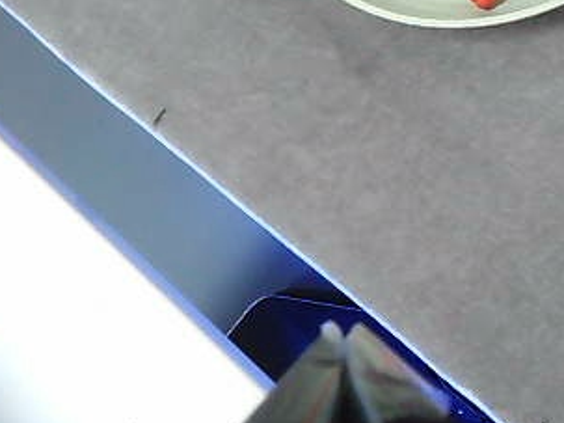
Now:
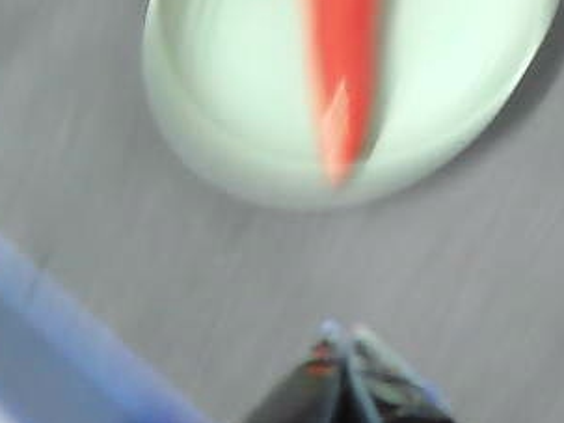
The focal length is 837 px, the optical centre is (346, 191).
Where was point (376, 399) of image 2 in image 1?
on the gripper
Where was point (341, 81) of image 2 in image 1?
out of view
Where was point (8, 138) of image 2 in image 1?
out of view
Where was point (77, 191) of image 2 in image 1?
[193, 34]
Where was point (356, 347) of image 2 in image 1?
on the gripper
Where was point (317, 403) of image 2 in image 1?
on the gripper
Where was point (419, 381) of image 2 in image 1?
out of view
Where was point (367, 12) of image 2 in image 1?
out of view
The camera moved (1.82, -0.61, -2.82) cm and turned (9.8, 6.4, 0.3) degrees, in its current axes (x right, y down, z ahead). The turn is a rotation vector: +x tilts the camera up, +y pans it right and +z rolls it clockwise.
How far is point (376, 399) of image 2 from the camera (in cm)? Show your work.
In image 1: it moves with the camera, so can't triangulate
Estimated depth ≈ 10.5 cm
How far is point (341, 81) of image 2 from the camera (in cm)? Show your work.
In image 1: out of view, so can't triangulate
Estimated depth ≈ 39.0 cm
